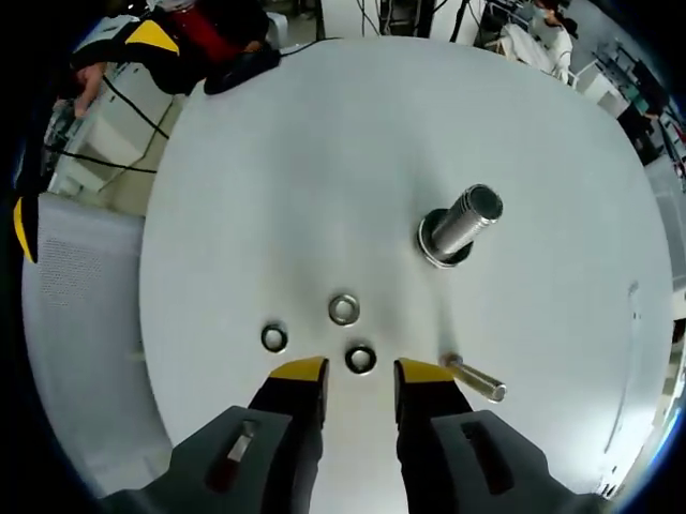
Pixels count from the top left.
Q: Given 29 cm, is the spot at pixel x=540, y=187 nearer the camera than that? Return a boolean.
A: true
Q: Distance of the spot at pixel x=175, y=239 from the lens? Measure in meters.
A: Maybe 0.156 m.
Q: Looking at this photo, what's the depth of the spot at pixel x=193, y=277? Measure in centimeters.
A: I'd estimate 14.7 cm.
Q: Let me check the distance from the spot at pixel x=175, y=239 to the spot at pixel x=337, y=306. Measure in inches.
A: 6.1 in
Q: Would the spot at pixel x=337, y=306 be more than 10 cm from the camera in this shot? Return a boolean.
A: true
